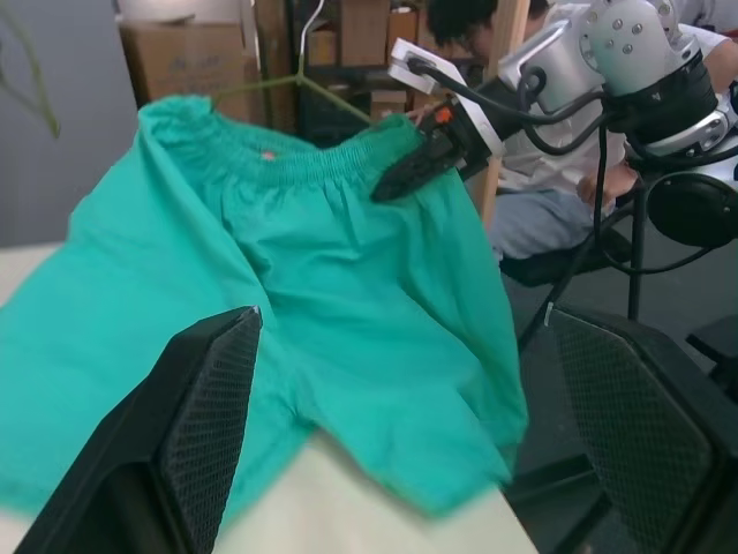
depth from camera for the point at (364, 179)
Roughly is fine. 370 mm
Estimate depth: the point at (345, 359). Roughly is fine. 347 mm
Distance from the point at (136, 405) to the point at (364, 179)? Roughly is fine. 323 mm
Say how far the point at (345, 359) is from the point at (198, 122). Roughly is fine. 216 mm
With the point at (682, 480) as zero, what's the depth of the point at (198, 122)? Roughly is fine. 288 mm
